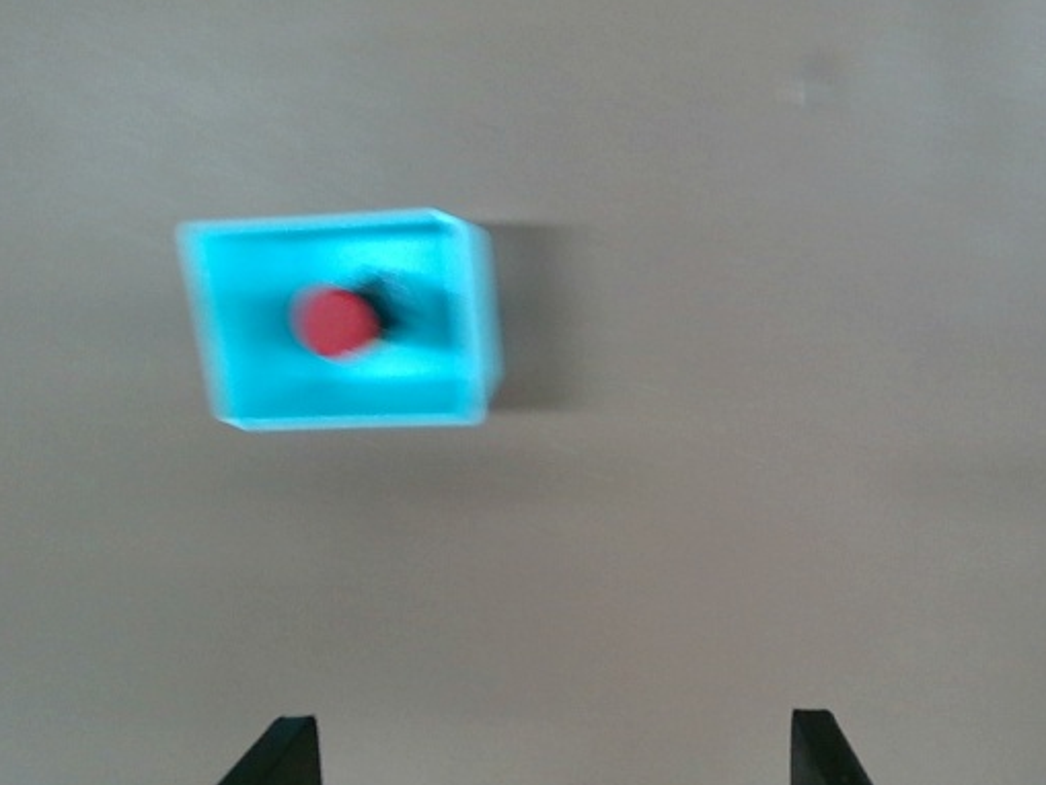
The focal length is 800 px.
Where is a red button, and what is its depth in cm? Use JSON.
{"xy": [338, 323], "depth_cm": 40.2}
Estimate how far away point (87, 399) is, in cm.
51.6
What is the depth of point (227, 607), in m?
0.554
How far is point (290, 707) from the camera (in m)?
0.573
